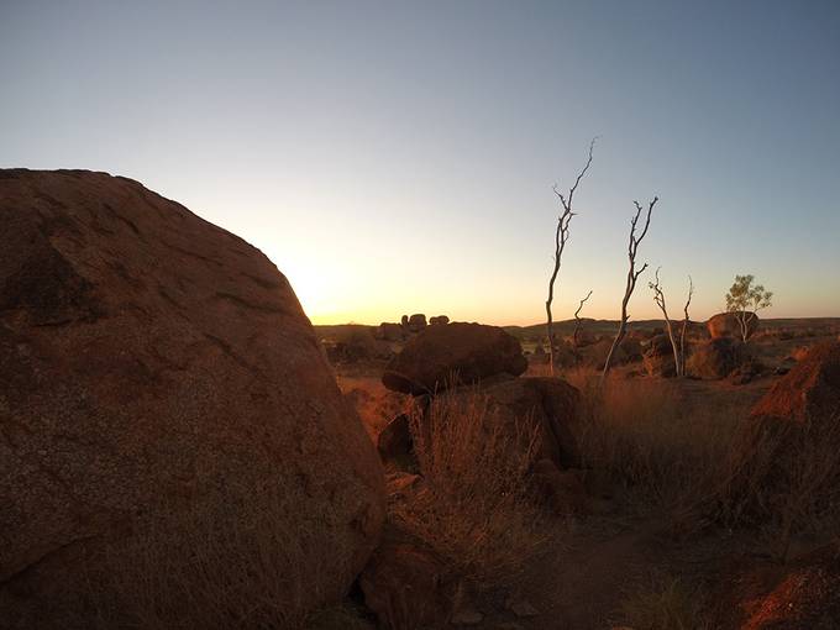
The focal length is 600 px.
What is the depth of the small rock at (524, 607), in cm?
376.0
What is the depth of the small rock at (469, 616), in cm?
361.1
